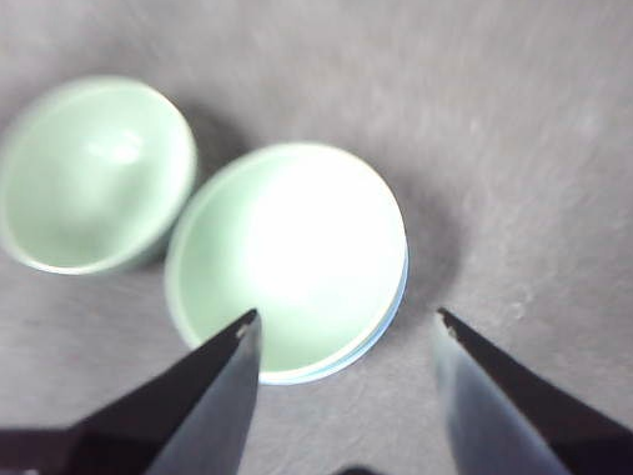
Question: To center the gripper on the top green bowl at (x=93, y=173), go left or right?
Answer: left

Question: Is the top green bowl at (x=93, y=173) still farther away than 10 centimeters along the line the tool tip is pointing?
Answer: yes

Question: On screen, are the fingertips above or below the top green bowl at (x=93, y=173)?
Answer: below

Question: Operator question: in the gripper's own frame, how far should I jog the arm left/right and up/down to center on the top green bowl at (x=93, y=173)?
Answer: 18.3 centimeters to the left, 4.7 centimeters down

